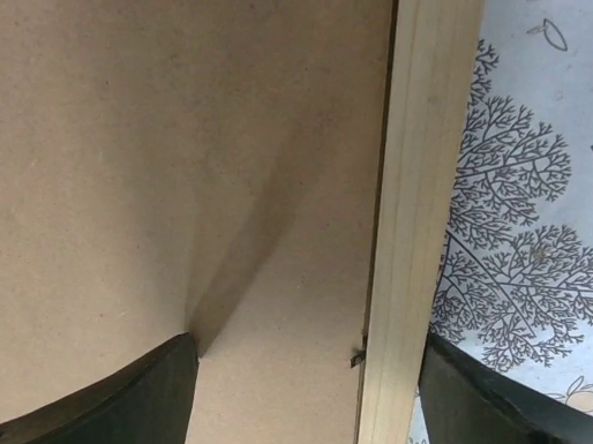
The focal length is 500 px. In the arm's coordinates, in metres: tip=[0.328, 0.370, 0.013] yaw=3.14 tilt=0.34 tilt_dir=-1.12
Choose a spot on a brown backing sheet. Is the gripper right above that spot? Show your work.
Brown backing sheet: pixel (96, 158)
Where the gripper would land: (304, 343)
Offset right in the picture ≈ -0.051 m
Offset up in the picture ≈ 0.056 m
Picture right, in the arm's axes = (cos(yaw), sin(yaw)) = (cos(3.14), sin(3.14)) = (-1.000, 0.002)
Picture up, in the arm's axes = (-sin(yaw), cos(yaw)) = (-0.002, -1.000)
Move = offset right × picture right + offset up × picture up = -0.051 × (-1.000, 0.002) + 0.056 × (-0.002, -1.000) = (0.051, -0.056) m
New position = tip + move = (0.328, 0.370) + (0.051, -0.056) = (0.379, 0.314) m
Distance to move = √(0.051² + (-0.056)²) = 0.076 m
Lined up (within 0.02 m)? 0.076 ≥ 0.02, so no
